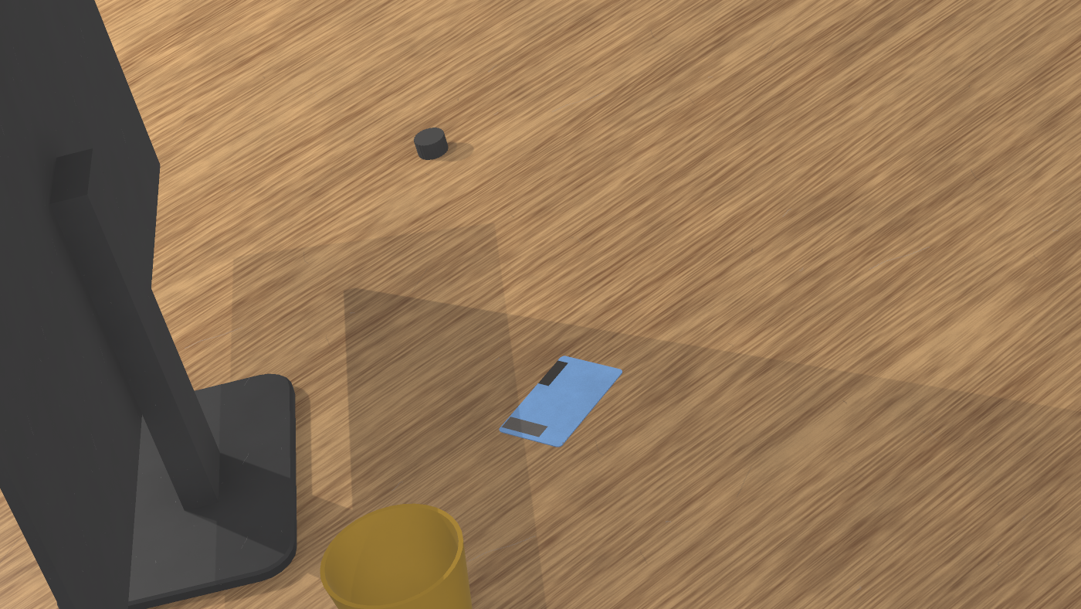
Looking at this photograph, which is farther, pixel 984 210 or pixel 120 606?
pixel 984 210

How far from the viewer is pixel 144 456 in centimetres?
170.8

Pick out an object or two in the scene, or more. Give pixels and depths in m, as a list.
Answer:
- monitor (114, 352): 1.567 m
- card (560, 401): 1.661 m

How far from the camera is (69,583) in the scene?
52.65 inches

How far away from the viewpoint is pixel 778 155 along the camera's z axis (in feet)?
6.04

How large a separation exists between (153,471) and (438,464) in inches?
8.49

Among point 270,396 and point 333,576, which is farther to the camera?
point 270,396

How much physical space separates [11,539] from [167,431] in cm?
16.9

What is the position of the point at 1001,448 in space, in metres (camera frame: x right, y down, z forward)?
(0.300, 0.094, 1.521)

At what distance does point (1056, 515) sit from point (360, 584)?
439mm

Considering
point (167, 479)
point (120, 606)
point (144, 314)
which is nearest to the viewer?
point (120, 606)

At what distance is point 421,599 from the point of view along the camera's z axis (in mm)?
1407

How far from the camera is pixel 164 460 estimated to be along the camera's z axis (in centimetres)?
162.0

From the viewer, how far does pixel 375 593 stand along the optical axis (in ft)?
4.90

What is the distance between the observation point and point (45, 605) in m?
1.62

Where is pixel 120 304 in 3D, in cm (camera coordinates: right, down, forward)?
(-27.6, 0.0, 153.9)

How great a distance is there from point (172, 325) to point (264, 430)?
0.621 ft

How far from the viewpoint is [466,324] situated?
1760mm
